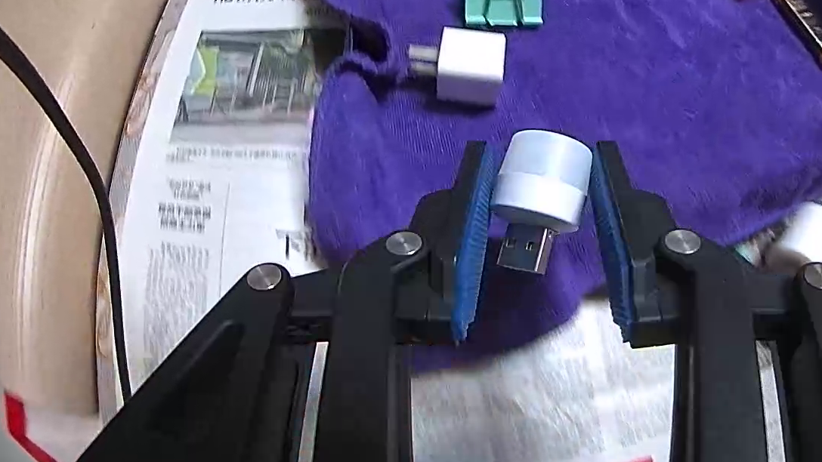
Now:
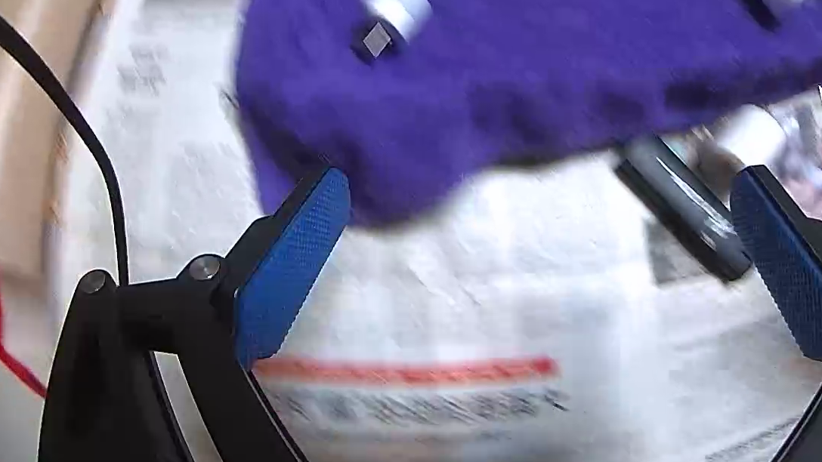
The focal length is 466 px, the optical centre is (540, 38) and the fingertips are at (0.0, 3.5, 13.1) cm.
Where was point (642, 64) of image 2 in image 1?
[709, 175]
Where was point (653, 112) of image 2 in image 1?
[727, 227]
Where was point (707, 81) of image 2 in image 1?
[771, 187]
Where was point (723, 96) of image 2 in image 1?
[785, 198]
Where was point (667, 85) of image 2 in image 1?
[740, 200]
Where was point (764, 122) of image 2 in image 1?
out of view
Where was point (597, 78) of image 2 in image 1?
[672, 198]
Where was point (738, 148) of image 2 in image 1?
[801, 245]
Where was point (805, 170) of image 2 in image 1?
out of view
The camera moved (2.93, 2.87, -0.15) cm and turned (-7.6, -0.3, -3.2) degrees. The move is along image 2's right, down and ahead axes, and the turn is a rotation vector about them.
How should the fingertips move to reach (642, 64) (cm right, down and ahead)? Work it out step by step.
Match in image 1: (709, 175)
Lens distortion: too large to triangulate
Depth ~ 17.2 cm
Right of the camera = (x - centre x) * depth / focal length = (642 - 540) * 17.2 / 466 = 3.8 cm
Down from the camera = (y - centre y) * depth / focal length = (64 - 38) * 17.2 / 466 = 1.0 cm
From the fingertips = (right, down, depth) - fingertips = (3.8, 1.0, 17.2) - (0.0, 3.5, 13.1) = (3.8, -2.5, 4.1) cm
Between the fingers? no
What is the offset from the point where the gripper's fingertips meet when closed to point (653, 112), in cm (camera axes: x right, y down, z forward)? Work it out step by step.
Match in image 1: (727, 227)
Lens distortion: too large to triangulate
Depth ~ 17.8 cm
Right of the camera = (x - centre x) * depth / focal length = (653 - 540) * 17.8 / 466 = 4.3 cm
Down from the camera = (y - centre y) * depth / focal length = (112 - 38) * 17.8 / 466 = 2.8 cm
From the fingertips = (right, down, depth) - fingertips = (4.3, 2.8, 17.8) - (0.0, 3.5, 13.1) = (4.3, -0.7, 4.7) cm
Between the fingers? no
